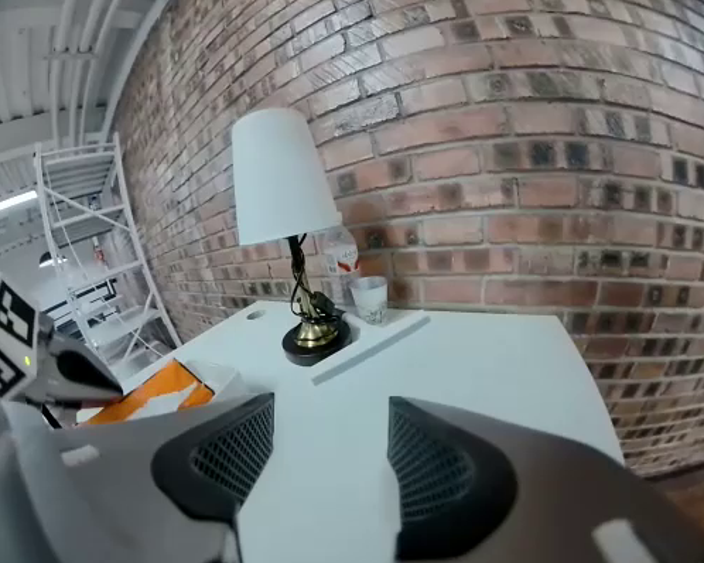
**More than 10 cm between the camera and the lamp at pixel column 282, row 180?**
yes

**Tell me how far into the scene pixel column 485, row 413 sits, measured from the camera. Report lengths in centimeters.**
~19.7 cm

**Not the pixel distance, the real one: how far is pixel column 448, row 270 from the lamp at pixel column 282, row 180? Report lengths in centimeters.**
~33.1 cm

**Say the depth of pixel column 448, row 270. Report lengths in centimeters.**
~40.1 cm

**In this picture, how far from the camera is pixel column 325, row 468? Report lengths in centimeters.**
~16.9 cm

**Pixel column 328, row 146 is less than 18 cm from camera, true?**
no

